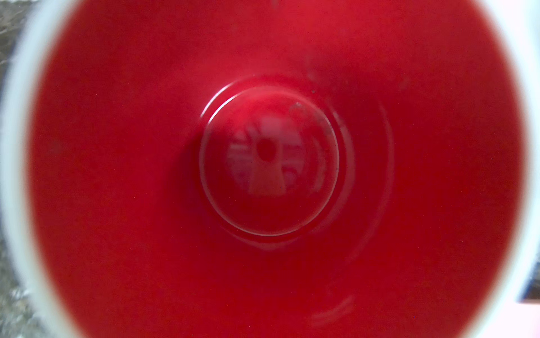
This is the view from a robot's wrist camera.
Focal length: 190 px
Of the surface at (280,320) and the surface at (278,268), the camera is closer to the surface at (280,320).
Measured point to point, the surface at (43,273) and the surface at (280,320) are 7 cm apart.
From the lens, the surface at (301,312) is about 7 cm away.
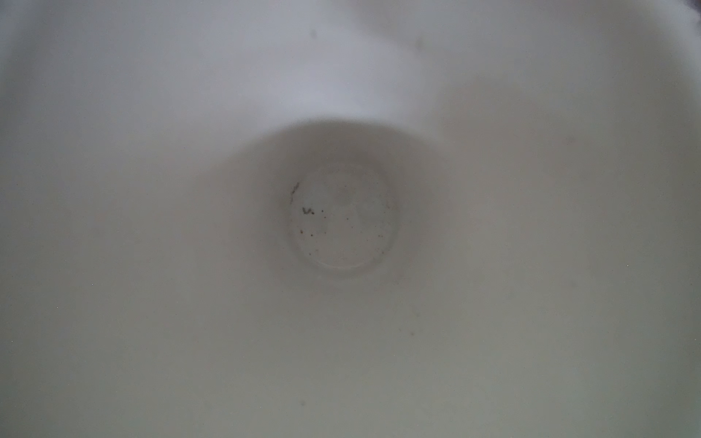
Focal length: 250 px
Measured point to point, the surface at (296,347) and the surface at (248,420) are 2 cm apart.
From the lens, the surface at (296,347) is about 7 cm away.
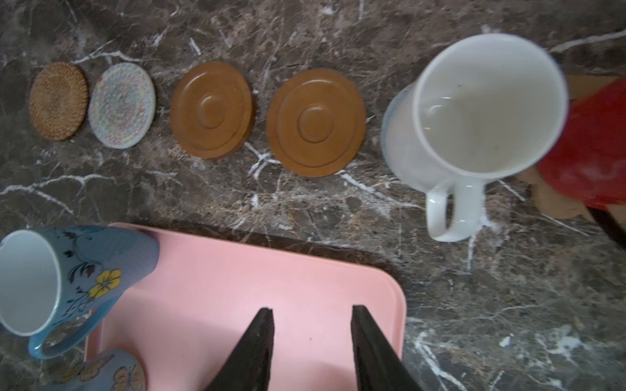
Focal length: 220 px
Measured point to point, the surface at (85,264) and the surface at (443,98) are 35 cm apart.
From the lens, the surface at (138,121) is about 29 cm away.
